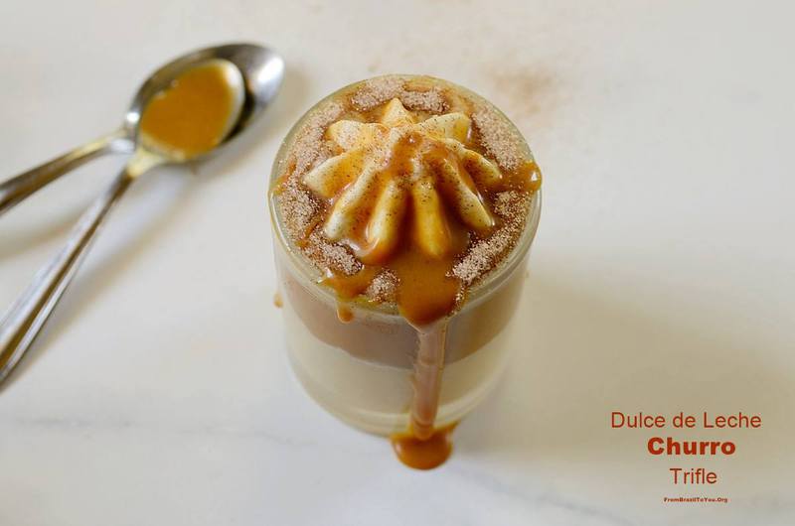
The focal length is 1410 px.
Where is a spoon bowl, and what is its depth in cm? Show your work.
Position in the image: (237, 56)
Edges: (125, 113), (282, 67)
Span in the image = sqrt((282 - 125)^2 + (113 - 67)^2) = 164 px
Real span: about 5.6 cm
Distance from the camera = focal length * real span / span in the image = 1410 * 5.6 / 164 = 48.1 cm
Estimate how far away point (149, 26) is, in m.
0.508
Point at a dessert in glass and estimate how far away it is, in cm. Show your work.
Position in the image: (401, 254)
Edges: (398, 457), (407, 75)
Span in the image = sqrt((407 - 398)^2 + (457 - 75)^2) = 382 px
Real span: about 10.1 cm
Distance from the camera = focal length * real span / span in the image = 1410 * 10.1 / 382 = 37.3 cm
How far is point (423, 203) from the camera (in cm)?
36.4
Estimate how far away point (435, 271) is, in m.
0.362
